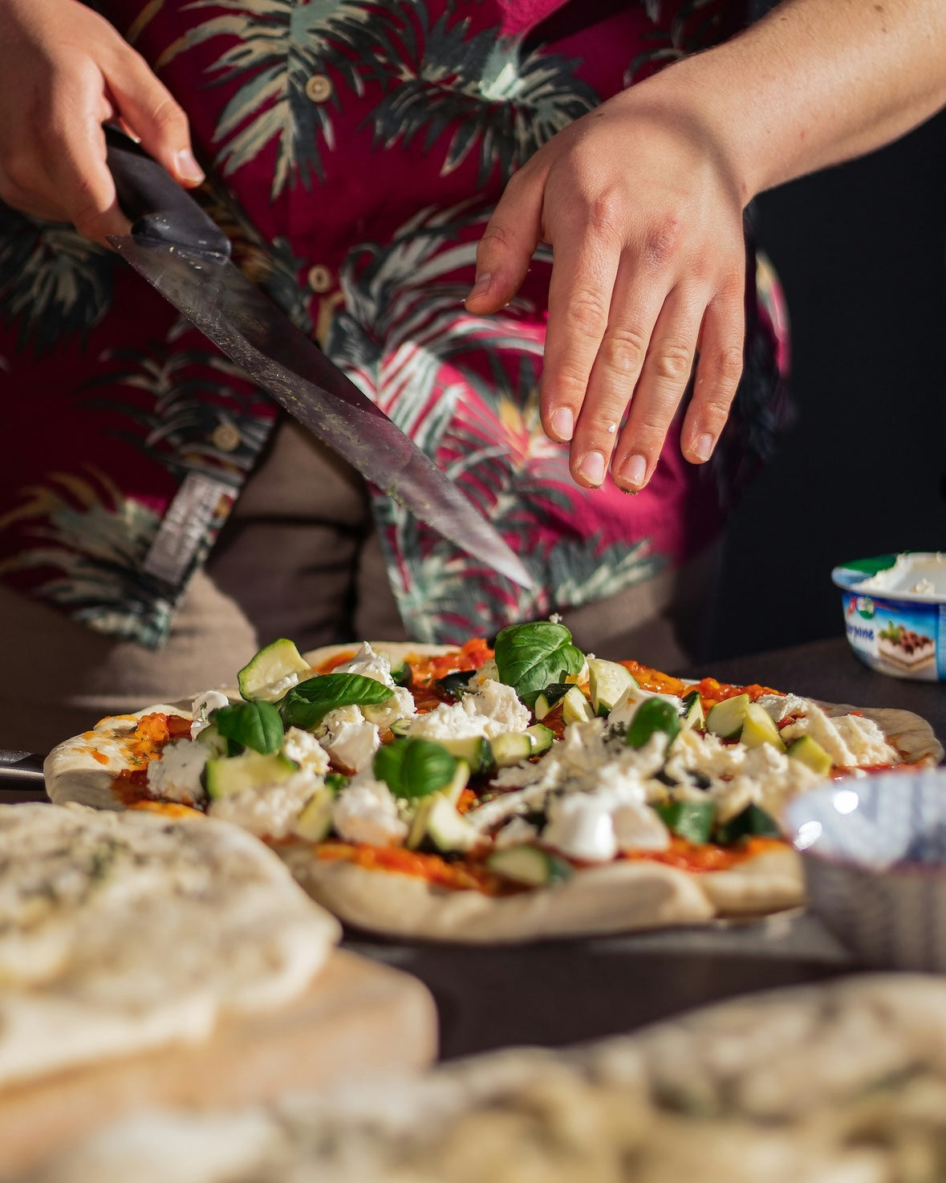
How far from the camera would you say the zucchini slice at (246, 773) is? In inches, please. 28.0 in, roughly.
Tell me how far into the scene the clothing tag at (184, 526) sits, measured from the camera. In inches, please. 38.5 in from the camera.
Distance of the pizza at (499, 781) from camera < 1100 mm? Yes
